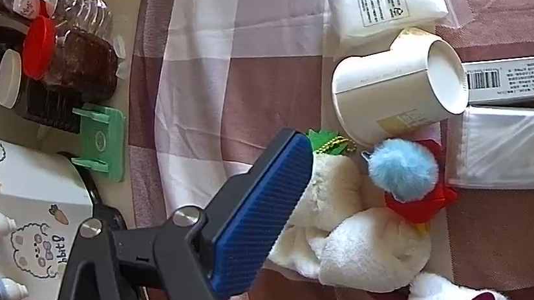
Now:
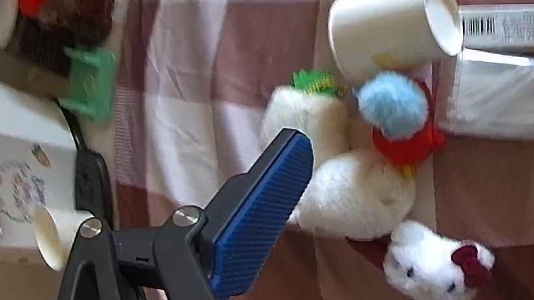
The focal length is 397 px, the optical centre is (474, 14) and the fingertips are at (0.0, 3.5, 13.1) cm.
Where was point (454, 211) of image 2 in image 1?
[470, 261]
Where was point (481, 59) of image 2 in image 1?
[488, 112]
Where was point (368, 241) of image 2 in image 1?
[388, 293]
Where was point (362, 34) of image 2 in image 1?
[366, 99]
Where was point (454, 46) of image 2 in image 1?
[459, 105]
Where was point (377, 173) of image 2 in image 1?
[392, 232]
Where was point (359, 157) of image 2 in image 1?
[373, 216]
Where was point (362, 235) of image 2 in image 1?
[382, 289]
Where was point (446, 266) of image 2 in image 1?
out of view
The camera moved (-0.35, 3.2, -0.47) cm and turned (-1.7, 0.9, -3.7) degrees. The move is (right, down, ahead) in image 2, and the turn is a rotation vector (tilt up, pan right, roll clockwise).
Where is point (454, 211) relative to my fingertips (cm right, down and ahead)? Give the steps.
In image 1: (470, 261)
Lens distortion: too large to triangulate
Depth ≈ 28.5 cm
Right of the camera ≈ -1.5 cm
Down from the camera ≈ 15.5 cm
Offset = (right, down, depth) − fingertips = (-1.5, 15.5, 28.5) − (0.0, 3.5, 13.1) = (-1.5, 12.0, 15.4) cm
Between the fingers? no
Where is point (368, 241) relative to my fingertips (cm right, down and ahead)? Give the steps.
In image 1: (388, 293)
Lens distortion: too large to triangulate
Depth ≈ 25.7 cm
Right of the camera ≈ -8.0 cm
Down from the camera ≈ 17.2 cm
Offset = (right, down, depth) − fingertips = (-8.0, 17.2, 25.7) − (0.0, 3.5, 13.1) = (-8.0, 13.7, 12.6) cm
Between the fingers? no
